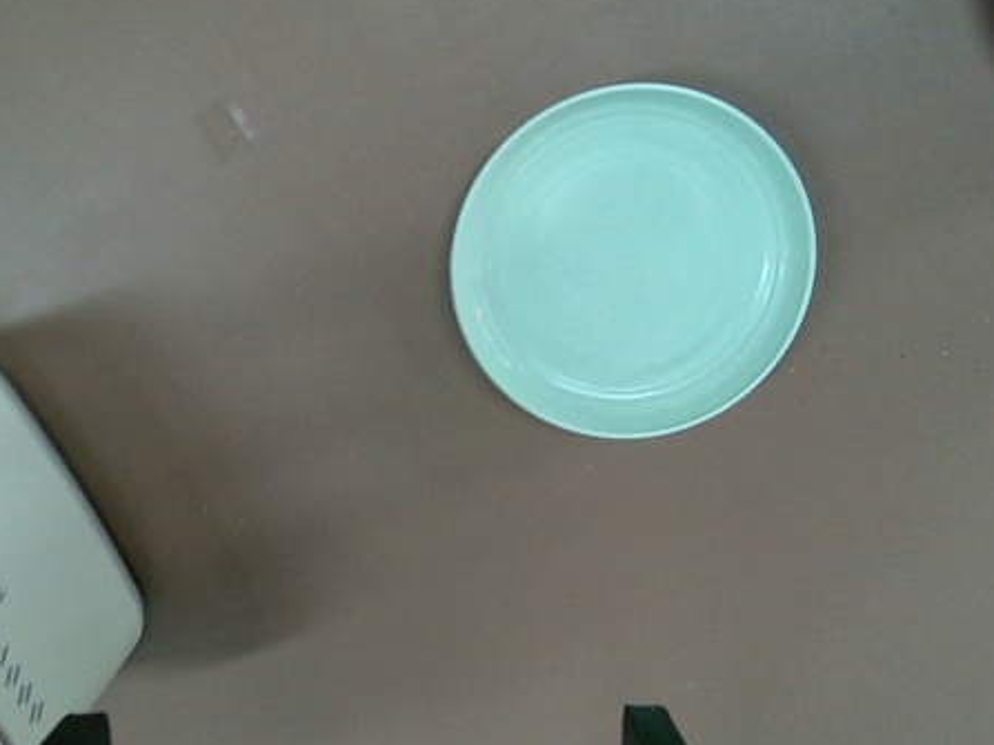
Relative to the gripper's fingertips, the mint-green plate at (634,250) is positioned 128 millimeters right, 120 millimeters up and 342 millimeters forward.
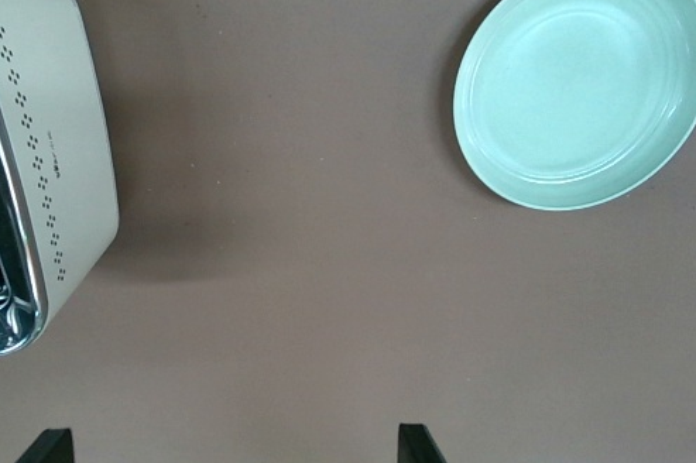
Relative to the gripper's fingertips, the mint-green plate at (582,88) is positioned 264 millimeters right, 155 millimeters up and 299 millimeters forward.
